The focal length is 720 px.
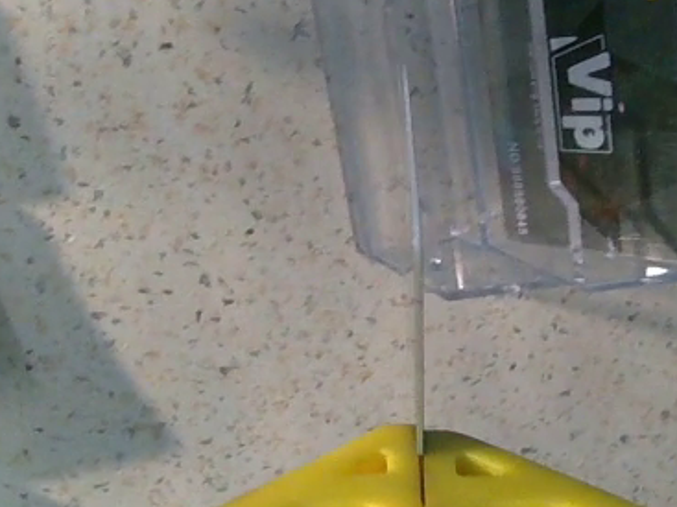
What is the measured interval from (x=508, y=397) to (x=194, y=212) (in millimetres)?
123

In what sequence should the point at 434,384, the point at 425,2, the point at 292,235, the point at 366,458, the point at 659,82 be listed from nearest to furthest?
the point at 366,458 < the point at 659,82 < the point at 425,2 < the point at 292,235 < the point at 434,384

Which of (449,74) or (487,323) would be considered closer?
(449,74)

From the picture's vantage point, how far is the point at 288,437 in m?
0.25

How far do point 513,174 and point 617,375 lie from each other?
9.3 centimetres

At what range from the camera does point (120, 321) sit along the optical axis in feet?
0.77

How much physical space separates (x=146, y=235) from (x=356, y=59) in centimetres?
8.2

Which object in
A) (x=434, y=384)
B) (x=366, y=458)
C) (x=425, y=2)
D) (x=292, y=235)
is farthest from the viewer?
(x=434, y=384)

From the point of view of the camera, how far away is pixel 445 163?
221 mm

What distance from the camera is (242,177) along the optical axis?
221mm

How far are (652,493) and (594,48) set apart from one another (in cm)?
18.2

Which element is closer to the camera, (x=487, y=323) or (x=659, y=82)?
(x=659, y=82)

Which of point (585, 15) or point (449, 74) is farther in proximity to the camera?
point (449, 74)

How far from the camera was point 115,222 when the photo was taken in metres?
0.22

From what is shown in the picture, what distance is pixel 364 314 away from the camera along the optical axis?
238mm

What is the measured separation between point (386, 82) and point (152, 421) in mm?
133

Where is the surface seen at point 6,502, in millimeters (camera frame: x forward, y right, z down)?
(253, -107, 81)

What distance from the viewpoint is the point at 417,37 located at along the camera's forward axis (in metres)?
0.21

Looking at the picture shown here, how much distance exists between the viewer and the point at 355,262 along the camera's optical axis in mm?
232

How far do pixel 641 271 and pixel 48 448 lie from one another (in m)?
0.19

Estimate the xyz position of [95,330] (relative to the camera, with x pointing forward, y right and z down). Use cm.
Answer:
(23.5, -7.5, 2.4)

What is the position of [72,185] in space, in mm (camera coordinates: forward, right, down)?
(219, -77, -20)

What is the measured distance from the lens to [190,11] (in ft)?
0.67
